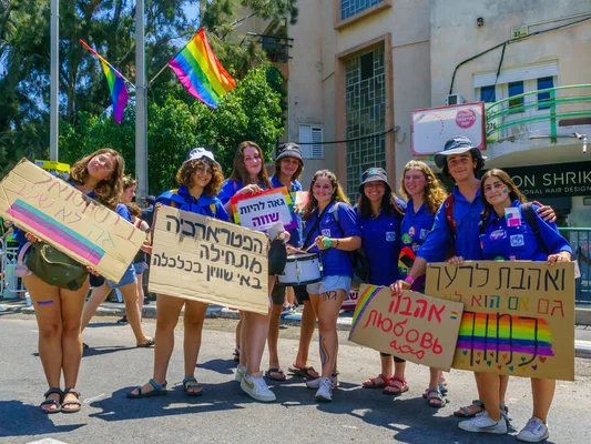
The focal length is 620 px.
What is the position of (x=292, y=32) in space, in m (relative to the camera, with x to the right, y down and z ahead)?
(-0.12, -6.92, 22.72)

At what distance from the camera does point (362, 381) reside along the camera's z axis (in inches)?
227

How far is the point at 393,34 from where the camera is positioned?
18728mm

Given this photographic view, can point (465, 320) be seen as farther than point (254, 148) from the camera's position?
No

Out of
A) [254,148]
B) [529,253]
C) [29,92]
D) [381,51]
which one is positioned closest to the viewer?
[529,253]

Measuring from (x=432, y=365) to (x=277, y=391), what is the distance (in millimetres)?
1521

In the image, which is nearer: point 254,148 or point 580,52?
point 254,148

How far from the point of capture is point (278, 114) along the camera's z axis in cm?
2174

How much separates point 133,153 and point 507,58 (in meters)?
10.5

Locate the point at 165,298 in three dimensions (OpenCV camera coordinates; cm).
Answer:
(-100, 58, 479)

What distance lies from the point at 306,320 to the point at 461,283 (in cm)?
195

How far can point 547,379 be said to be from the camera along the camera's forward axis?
395 cm

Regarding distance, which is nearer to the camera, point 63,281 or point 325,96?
point 63,281

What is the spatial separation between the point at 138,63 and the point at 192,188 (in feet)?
32.7

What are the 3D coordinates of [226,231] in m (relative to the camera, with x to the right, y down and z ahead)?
(-0.54, 0.07, 4.86)

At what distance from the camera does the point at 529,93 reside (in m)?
14.7

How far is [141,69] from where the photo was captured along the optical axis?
1388 cm

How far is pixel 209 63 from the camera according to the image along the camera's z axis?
1368 cm

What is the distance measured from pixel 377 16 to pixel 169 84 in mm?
7052

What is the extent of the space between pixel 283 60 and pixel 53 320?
64.2ft

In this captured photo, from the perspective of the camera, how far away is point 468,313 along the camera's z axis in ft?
14.0

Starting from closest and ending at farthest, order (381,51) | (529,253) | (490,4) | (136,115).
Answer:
(529,253) < (136,115) < (490,4) < (381,51)

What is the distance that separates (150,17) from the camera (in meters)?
21.8
